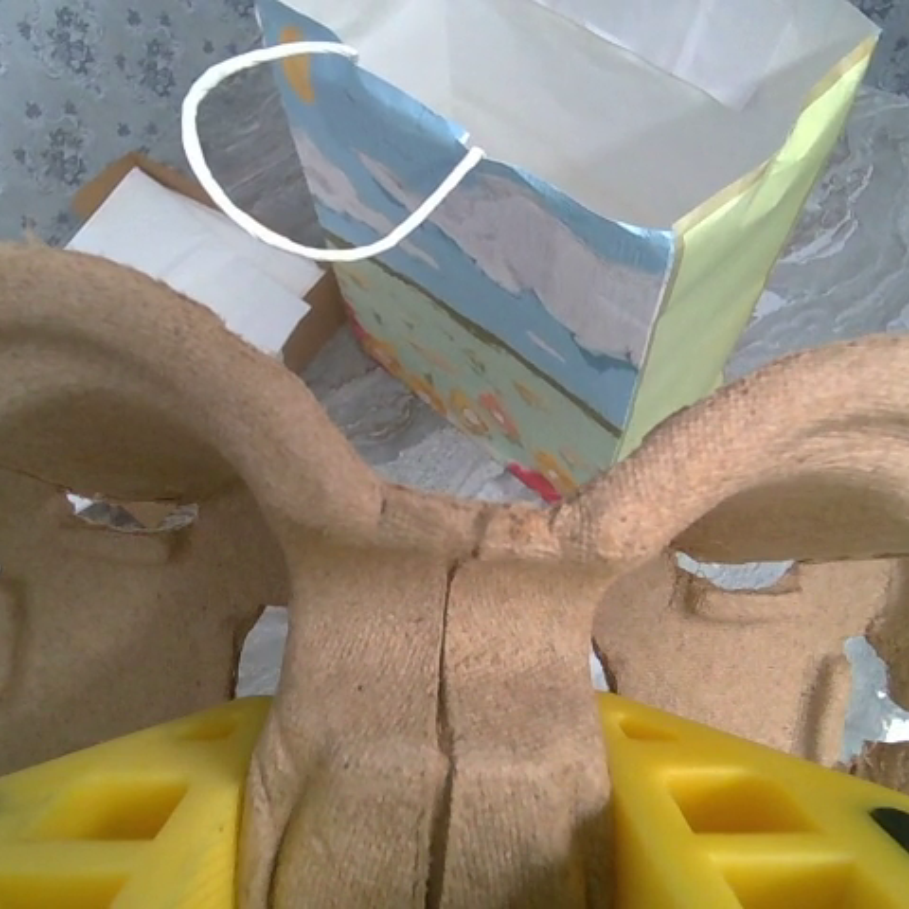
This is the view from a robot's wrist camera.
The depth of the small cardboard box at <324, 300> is 20.0 inches.
